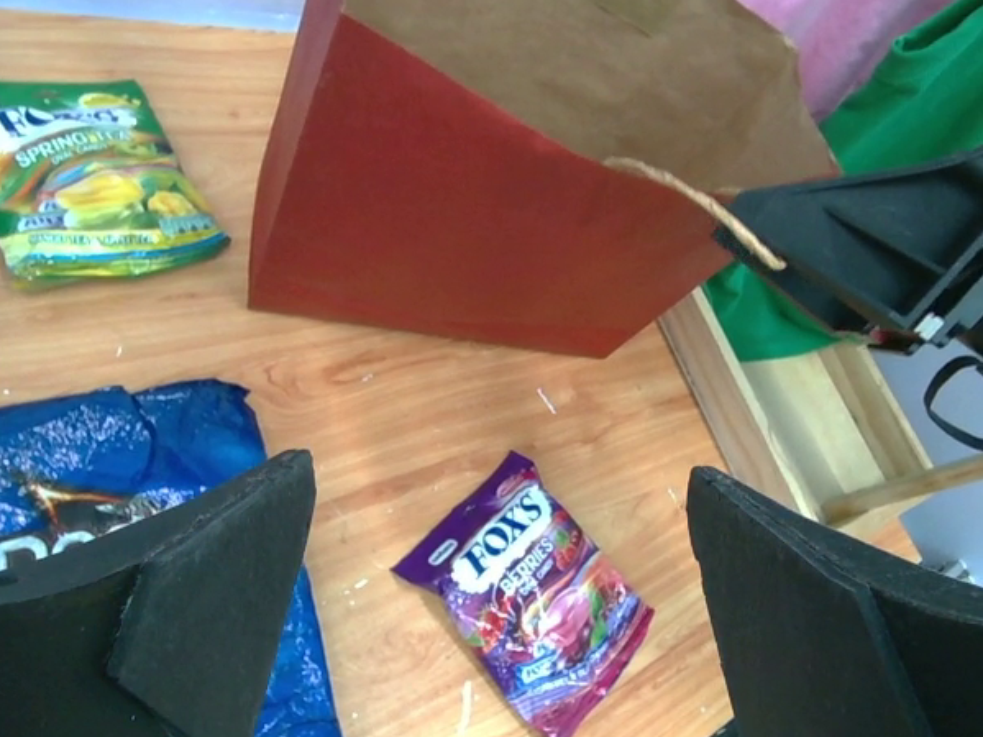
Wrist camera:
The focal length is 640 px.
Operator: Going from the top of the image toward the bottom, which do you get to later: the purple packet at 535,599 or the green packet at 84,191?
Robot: the purple packet
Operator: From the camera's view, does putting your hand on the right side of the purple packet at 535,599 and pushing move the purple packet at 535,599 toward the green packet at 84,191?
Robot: yes
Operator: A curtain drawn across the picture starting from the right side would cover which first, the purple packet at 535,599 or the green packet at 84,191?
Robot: the purple packet
